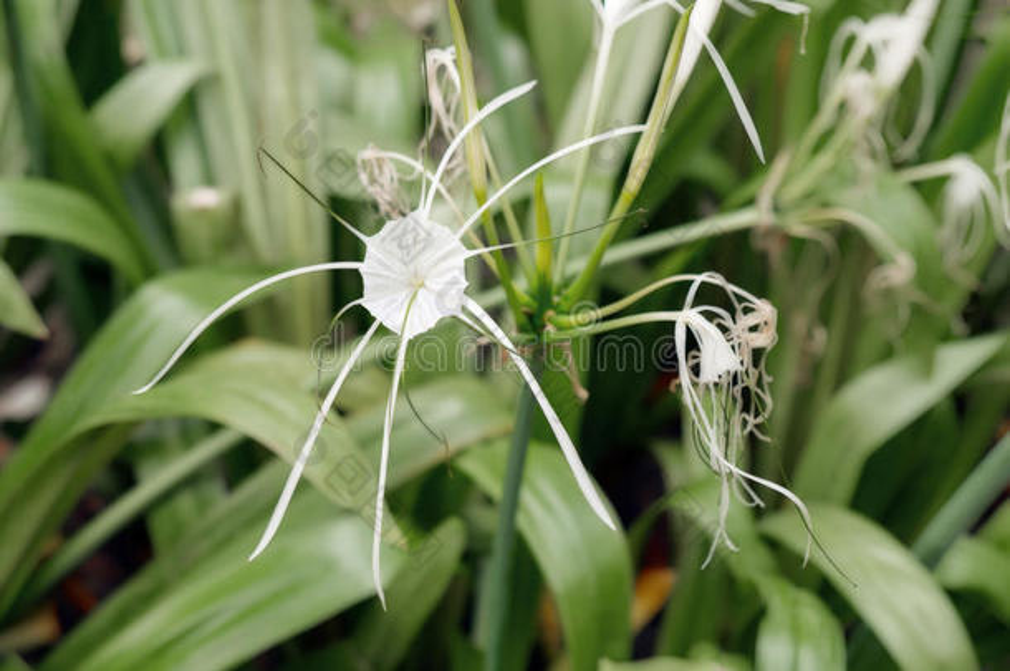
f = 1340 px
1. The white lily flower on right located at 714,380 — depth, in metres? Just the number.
0.456
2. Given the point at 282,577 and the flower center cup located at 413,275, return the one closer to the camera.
flower center cup located at 413,275
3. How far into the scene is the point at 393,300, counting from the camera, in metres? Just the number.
0.442
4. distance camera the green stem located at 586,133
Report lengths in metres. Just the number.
0.484
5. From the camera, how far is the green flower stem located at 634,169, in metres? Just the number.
0.477
